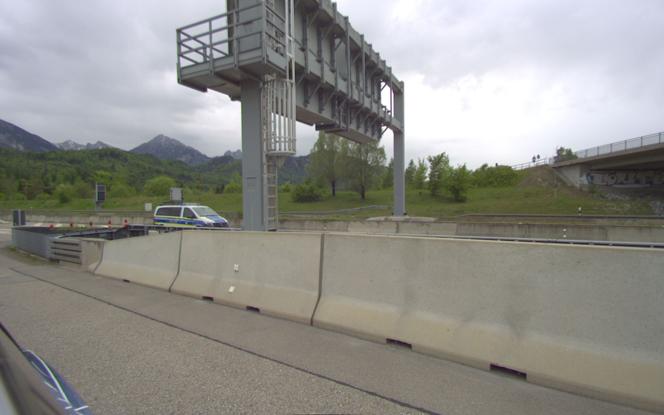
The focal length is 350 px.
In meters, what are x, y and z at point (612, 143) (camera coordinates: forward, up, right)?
(43.92, 7.77, 36.39)

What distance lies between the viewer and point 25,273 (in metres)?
9.28

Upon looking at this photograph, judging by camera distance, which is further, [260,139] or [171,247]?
[260,139]

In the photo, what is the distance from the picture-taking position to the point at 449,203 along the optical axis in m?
49.4

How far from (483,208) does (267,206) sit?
3767 centimetres

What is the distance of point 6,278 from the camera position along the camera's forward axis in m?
8.54

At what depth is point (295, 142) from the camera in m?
8.89

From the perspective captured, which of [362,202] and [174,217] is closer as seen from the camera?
[174,217]

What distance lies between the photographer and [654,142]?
37633 mm

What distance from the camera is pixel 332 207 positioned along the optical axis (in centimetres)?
4982

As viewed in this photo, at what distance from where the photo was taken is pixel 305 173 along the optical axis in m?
58.3

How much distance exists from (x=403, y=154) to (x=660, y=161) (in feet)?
147

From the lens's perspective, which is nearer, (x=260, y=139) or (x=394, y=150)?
(x=260, y=139)

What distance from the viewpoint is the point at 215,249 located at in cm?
597

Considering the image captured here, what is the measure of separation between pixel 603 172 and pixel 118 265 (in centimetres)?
6224

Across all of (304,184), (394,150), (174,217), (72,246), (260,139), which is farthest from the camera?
(304,184)

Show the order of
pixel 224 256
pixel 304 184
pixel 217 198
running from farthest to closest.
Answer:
pixel 217 198, pixel 304 184, pixel 224 256

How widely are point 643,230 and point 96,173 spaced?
280 ft

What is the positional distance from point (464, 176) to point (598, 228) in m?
31.2

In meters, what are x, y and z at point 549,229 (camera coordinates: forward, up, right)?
(18.20, -1.20, 11.73)

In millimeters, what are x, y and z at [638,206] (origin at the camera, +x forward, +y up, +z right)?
(37828, -33, 34197)

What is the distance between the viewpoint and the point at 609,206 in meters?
38.8

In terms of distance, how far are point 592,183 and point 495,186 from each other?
12640 millimetres
